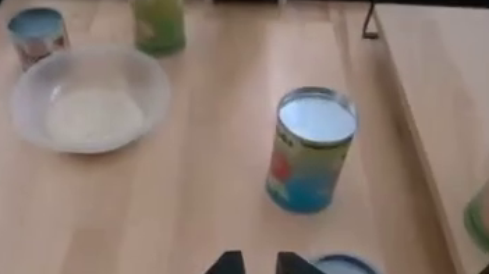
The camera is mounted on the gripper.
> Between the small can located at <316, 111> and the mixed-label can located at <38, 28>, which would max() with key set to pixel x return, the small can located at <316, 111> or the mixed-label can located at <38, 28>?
The small can
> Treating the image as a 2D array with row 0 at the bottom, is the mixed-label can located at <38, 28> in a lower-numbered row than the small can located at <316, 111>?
No
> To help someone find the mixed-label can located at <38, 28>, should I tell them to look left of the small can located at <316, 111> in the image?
Yes
